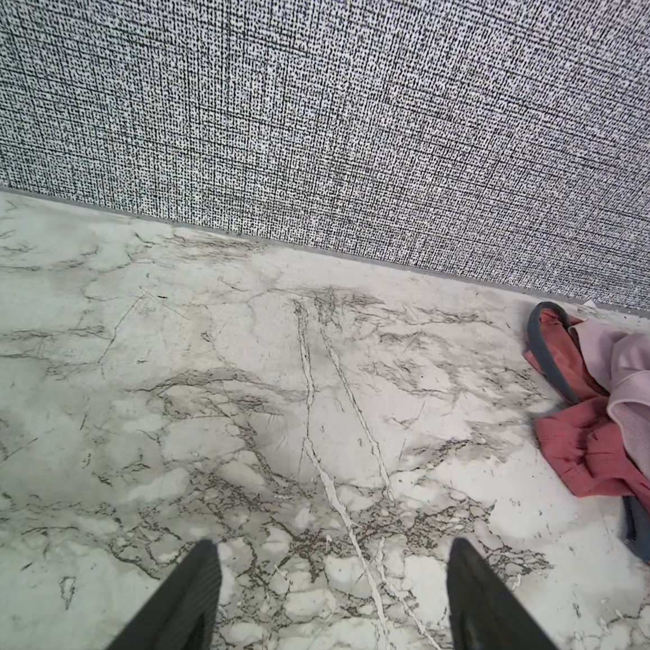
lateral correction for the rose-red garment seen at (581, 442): Right
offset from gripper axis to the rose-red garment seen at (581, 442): Right: 9.5 inches, down: 5.9 inches
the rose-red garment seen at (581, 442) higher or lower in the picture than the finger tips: Higher
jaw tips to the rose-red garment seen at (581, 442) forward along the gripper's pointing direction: 8.5 inches
